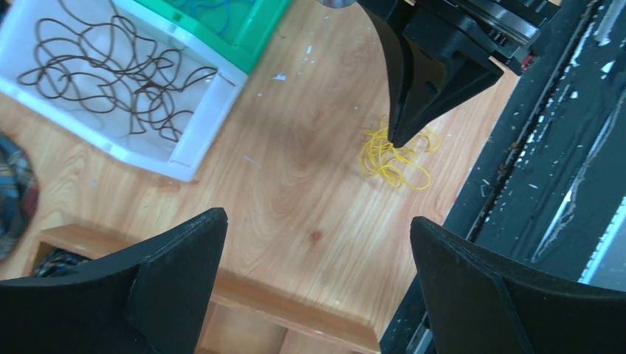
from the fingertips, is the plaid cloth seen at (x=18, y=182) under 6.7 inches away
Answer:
Nope
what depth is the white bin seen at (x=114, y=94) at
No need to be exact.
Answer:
13 inches
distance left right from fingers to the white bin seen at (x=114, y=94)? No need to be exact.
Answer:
Left by 8 inches
